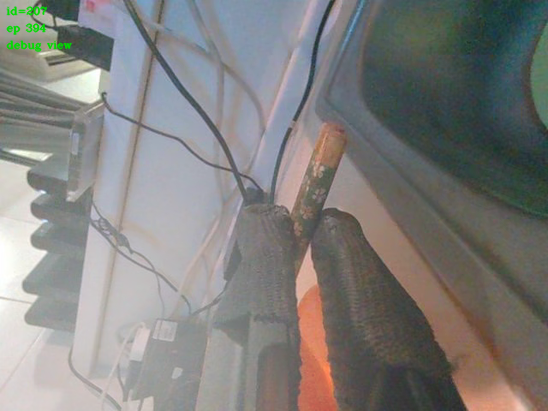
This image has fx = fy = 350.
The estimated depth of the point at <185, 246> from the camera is 0.536 m.
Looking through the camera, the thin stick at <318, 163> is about 0.101 m away.
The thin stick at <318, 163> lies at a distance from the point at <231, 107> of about 0.363 m.
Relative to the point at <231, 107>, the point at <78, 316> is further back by 0.163 m.
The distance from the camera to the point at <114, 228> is 0.457 m.
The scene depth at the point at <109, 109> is 0.417 m.
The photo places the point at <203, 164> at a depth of 0.465 m.
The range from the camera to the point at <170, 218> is 0.506 m.
